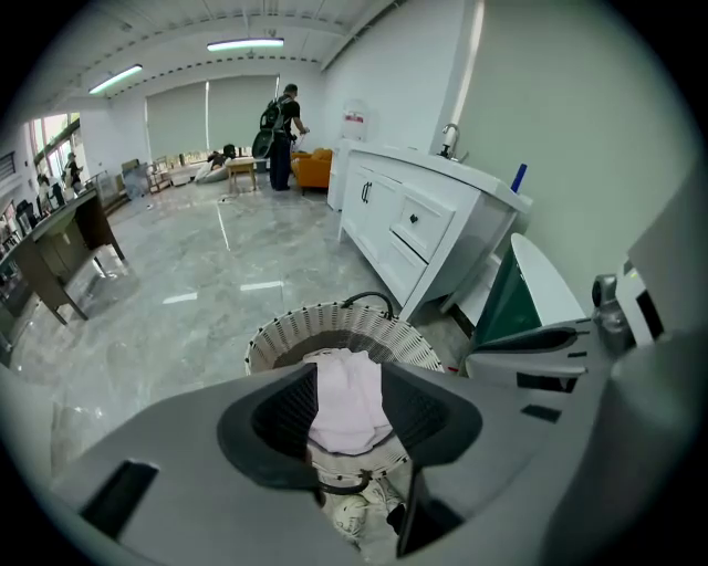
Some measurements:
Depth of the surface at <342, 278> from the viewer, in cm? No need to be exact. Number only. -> 115
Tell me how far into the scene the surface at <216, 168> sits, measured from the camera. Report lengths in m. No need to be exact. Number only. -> 3.02
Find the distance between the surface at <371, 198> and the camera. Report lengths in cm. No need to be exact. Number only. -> 91
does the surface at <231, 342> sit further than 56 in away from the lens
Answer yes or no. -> No
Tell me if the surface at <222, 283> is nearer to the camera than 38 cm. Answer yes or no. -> No
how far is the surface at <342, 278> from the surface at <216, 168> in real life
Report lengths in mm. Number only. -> 4816
